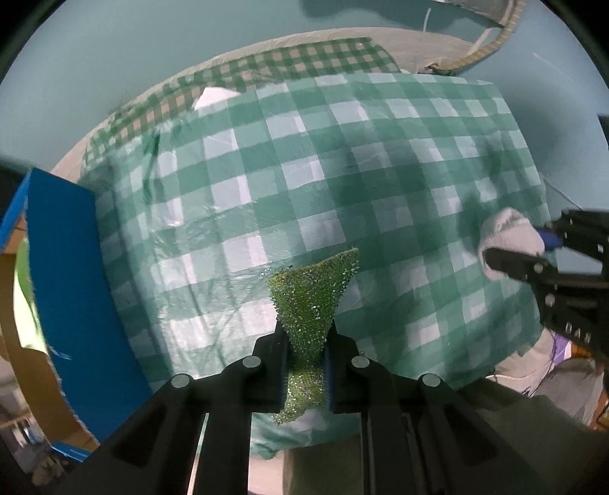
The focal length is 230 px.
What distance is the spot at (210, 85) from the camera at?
53.6 cm
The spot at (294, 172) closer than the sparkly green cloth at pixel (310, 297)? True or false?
False
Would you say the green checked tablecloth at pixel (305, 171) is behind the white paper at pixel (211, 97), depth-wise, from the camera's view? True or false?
False
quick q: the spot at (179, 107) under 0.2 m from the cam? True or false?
False
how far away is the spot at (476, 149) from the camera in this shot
21.0 cm
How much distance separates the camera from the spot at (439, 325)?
19.8 cm
